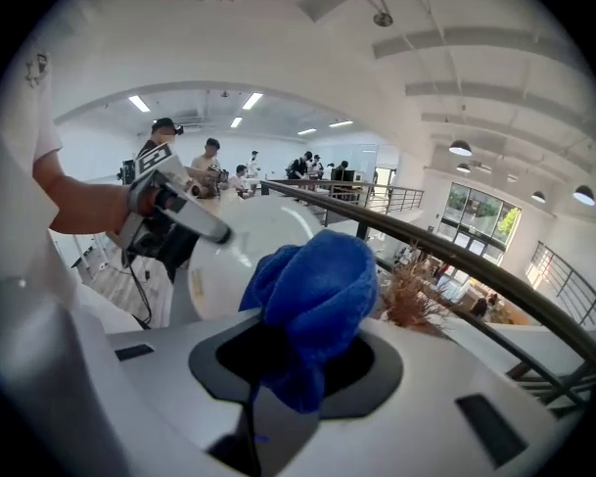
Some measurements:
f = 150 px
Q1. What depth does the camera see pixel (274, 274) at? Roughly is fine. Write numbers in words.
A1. Ten centimetres

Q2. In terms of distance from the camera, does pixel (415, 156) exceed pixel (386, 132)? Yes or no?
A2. Yes

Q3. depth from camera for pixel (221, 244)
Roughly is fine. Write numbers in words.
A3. Sixteen centimetres

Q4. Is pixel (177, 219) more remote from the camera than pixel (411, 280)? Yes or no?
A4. No

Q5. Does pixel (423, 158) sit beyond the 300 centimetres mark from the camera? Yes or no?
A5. Yes

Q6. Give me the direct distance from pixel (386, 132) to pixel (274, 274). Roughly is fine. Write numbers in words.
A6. Four hundred one centimetres

